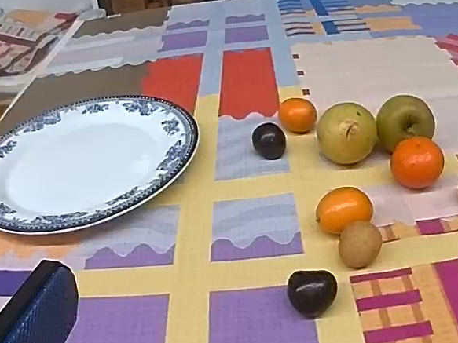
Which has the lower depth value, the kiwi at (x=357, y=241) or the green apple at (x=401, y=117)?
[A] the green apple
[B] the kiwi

[B] the kiwi

